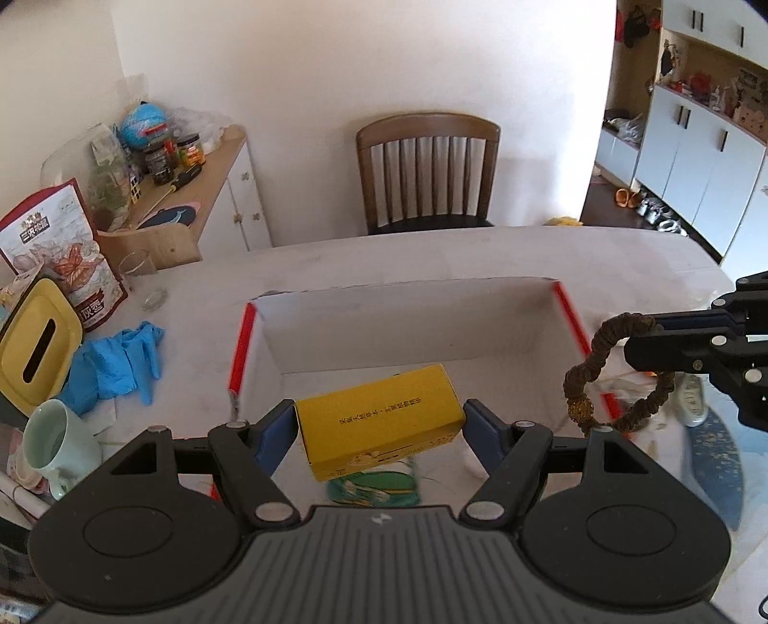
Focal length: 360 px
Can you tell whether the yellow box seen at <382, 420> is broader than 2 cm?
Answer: yep
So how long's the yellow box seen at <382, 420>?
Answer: roughly 6.7 cm
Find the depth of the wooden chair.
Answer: roughly 108.1 cm
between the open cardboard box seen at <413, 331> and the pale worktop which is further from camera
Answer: the pale worktop
